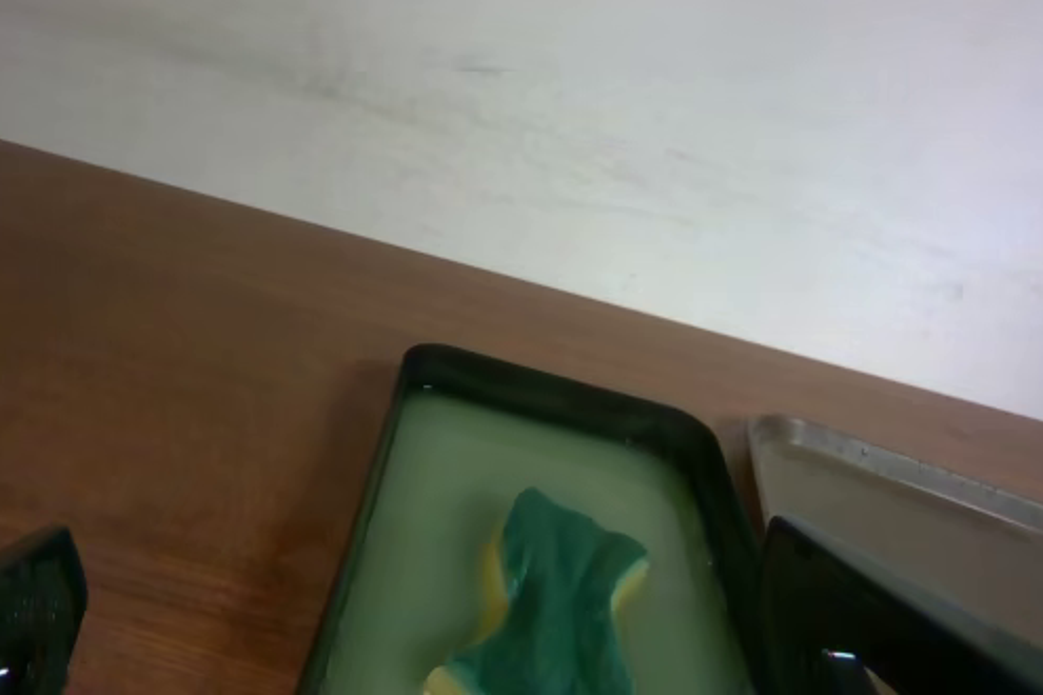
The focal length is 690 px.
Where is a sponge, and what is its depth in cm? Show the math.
Location: (561, 567)
Edges: (482, 592), (620, 655)
Size in pixels = sqrt((620 - 482)^2 + (655 - 592)^2) = 152 px
Real size: about 6.1 cm
Depth = focal length * real size / size in pixels = 690 * 6.1 / 152 = 27.7 cm
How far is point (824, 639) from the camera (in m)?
0.079
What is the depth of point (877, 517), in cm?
43.4
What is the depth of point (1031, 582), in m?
0.411
